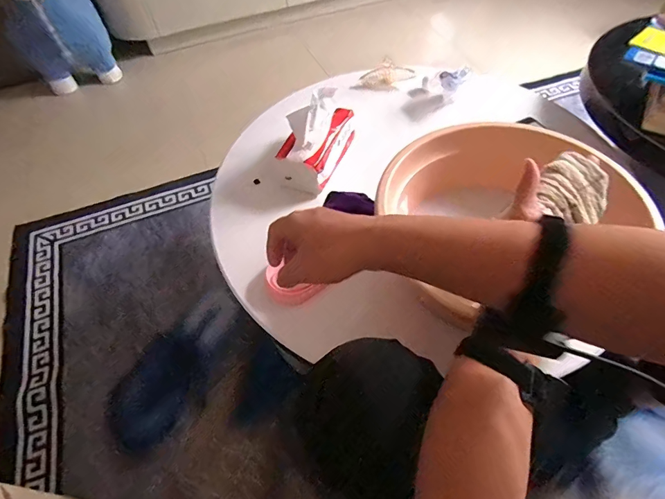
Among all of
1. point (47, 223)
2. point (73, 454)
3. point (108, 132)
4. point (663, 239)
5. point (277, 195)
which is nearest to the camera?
point (663, 239)

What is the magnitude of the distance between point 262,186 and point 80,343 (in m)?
0.712

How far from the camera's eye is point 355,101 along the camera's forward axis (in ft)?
2.874

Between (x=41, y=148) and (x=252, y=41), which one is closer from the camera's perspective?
(x=41, y=148)

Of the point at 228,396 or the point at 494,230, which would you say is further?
the point at 228,396

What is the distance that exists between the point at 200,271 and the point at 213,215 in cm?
49.1

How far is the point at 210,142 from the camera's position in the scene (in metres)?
2.160

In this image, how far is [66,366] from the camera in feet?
3.348

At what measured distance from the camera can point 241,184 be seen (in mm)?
771

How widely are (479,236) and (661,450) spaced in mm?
840

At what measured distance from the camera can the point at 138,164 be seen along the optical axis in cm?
196.7

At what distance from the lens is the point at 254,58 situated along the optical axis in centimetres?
207.5

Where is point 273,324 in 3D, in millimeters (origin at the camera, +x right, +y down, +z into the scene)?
(-89, 115, 610)

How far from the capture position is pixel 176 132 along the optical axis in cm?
205.8

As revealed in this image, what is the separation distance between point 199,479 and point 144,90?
1.766m

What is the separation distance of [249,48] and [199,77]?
0.294m

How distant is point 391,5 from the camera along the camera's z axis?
2150mm

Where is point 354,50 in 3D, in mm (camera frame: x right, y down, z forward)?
(121, -1104, 2211)

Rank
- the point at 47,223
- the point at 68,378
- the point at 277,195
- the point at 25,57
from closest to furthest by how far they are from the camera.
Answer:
1. the point at 277,195
2. the point at 68,378
3. the point at 47,223
4. the point at 25,57

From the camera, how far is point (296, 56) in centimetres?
210.3

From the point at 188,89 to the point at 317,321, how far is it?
71.89 inches

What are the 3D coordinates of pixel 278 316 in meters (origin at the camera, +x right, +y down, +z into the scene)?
(-0.084, 0.104, 0.619)
